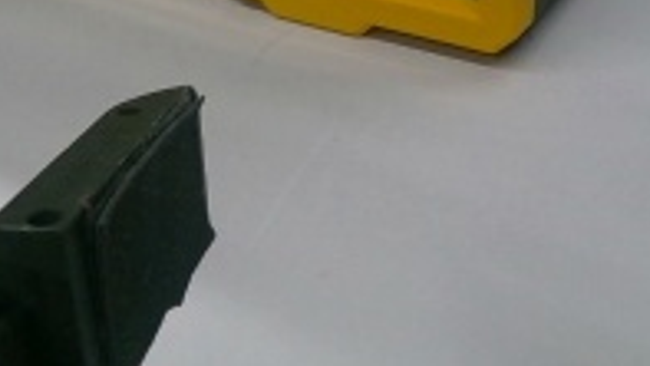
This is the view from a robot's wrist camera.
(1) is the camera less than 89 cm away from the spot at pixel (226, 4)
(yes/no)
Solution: yes
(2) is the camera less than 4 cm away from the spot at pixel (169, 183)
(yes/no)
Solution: no
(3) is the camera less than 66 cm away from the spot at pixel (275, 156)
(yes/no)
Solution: yes
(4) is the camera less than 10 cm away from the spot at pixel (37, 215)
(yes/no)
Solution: yes
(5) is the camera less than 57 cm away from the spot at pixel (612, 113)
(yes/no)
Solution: yes
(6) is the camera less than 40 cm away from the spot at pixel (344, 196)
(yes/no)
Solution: yes
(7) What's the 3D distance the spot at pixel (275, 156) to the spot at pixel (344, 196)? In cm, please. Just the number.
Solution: 3.5
